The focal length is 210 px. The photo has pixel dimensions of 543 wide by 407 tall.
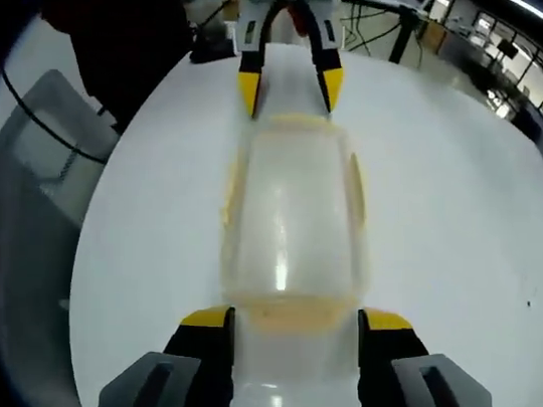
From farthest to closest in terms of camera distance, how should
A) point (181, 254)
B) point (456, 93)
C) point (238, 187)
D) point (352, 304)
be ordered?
point (456, 93) → point (238, 187) → point (181, 254) → point (352, 304)

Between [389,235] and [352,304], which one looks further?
[389,235]

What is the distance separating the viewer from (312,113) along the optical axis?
23.1cm

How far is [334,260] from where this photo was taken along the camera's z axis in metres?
0.151

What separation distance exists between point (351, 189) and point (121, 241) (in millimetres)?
220

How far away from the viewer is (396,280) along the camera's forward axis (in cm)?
14.1

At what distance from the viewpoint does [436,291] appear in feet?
0.434

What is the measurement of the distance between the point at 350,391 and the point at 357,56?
0.507m

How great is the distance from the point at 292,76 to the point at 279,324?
1.005 feet

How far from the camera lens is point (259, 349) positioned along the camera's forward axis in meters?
0.124

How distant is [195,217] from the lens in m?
0.172

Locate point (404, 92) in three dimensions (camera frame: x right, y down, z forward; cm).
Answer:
(21.6, -19.2, 27.1)

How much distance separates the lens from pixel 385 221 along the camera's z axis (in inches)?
6.51

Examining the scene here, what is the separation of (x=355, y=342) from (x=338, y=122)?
22.1cm

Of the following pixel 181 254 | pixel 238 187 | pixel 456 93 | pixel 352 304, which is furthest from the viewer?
pixel 456 93

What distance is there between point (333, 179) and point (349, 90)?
16.6 cm

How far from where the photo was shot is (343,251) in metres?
0.154

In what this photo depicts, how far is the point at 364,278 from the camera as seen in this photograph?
5.67 inches

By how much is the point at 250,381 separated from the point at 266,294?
2.71 inches

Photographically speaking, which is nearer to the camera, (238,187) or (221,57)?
(238,187)

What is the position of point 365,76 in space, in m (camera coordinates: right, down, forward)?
(0.149, -0.215, 0.285)

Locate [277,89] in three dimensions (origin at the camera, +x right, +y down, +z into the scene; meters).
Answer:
(0.004, -0.151, 0.255)

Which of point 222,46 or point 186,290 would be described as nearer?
point 186,290
